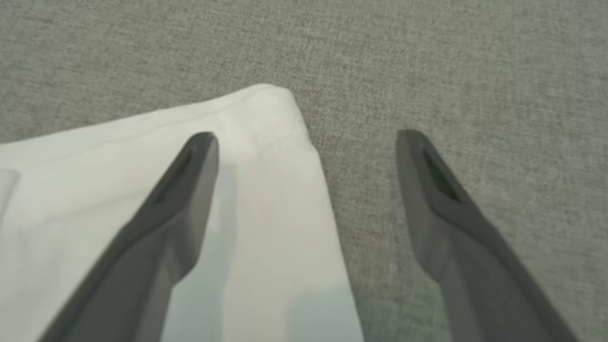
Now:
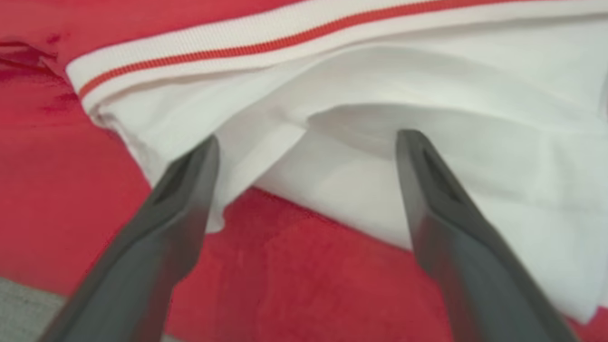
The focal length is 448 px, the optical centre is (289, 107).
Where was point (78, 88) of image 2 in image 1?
out of view
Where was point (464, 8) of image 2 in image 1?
out of view
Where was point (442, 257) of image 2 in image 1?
on the gripper
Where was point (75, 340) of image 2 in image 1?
on the gripper
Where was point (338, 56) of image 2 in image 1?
out of view
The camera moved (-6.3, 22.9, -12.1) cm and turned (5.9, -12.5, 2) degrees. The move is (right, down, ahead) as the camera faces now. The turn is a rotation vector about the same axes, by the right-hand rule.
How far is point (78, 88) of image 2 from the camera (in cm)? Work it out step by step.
Same point in image 1: out of view, so can't triangulate
Estimated depth ≈ 12.8 cm
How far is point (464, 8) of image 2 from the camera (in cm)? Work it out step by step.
Same point in image 1: out of view, so can't triangulate
Estimated depth ≈ 11.8 cm
